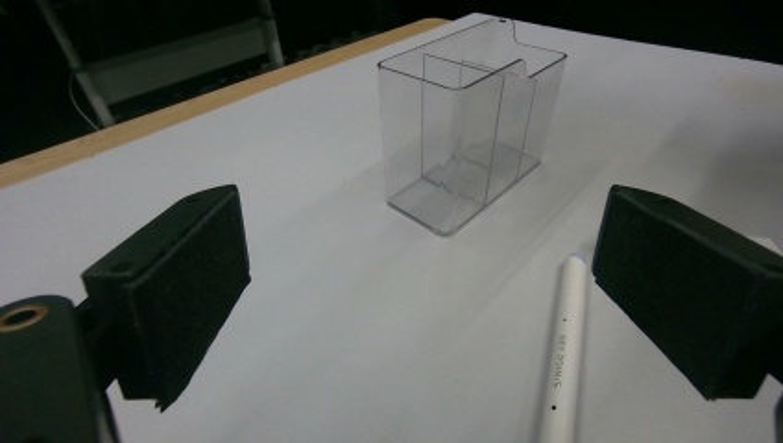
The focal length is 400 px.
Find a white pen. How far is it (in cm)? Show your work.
Position in the image: (562, 390)
Endpoints: (551, 348), (580, 350)
Apparent size = √((580 - 551)² + (350 - 348)²) = 29 px
Physical size ≈ 1.3 cm
Depth = focal length · physical size / apparent size = 400 · 1.3 / 29 = 17.9 cm
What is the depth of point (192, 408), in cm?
18.7
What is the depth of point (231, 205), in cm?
8.8
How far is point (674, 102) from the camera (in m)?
0.399
